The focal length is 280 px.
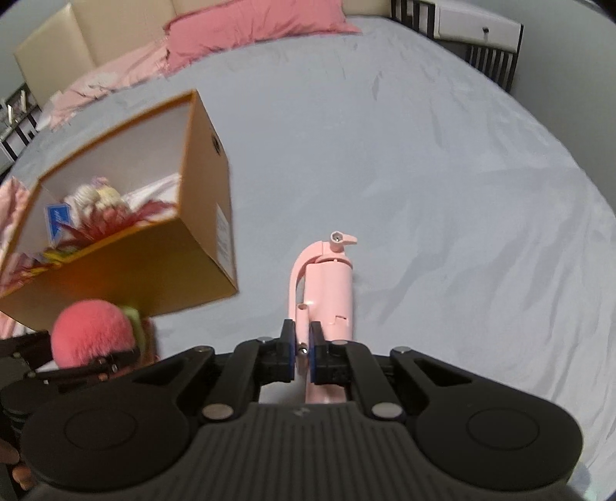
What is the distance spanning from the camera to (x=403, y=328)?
0.758 ft

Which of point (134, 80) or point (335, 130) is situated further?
point (134, 80)

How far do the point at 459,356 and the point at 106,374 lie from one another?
0.929ft

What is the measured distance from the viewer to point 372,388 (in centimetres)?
6.6

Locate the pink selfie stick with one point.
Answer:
(327, 285)

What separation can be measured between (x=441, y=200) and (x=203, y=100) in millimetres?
529

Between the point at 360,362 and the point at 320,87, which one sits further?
the point at 320,87

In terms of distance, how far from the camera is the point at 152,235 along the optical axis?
175 mm

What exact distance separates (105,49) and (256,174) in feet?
4.288

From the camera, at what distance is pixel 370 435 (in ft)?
0.152

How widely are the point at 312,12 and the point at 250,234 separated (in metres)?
0.950

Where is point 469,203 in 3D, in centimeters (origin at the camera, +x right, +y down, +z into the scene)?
(19.5, -6.6, 29.4)

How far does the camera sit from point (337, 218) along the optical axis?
11.97 inches

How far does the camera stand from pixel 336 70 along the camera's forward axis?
1.765ft

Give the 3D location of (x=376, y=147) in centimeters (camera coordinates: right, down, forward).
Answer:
(10.0, -15.2, 36.5)

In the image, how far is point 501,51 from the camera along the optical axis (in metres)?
0.767

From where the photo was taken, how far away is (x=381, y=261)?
26.9cm
